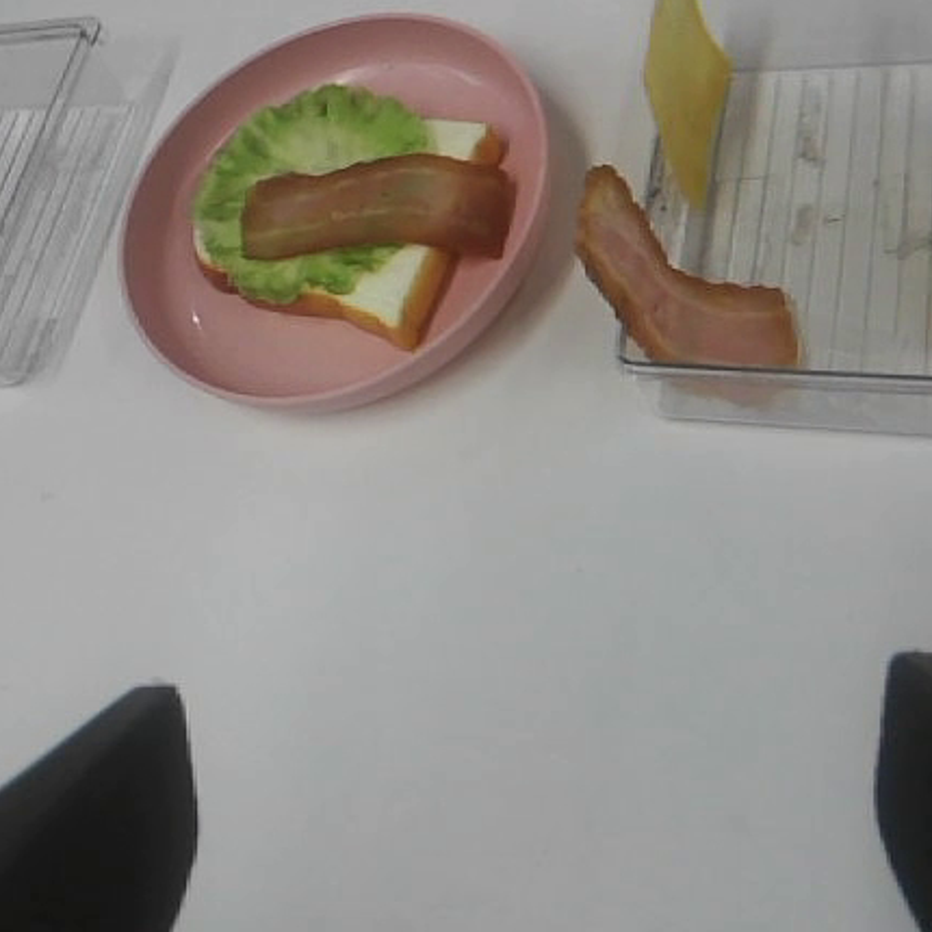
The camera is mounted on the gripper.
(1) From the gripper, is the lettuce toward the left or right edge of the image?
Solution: left
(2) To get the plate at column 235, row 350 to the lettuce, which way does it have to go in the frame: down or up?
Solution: up
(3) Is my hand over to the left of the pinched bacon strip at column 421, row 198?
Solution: Nope.
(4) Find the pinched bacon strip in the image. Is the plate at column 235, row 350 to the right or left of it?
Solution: left
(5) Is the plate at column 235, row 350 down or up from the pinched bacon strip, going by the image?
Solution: down
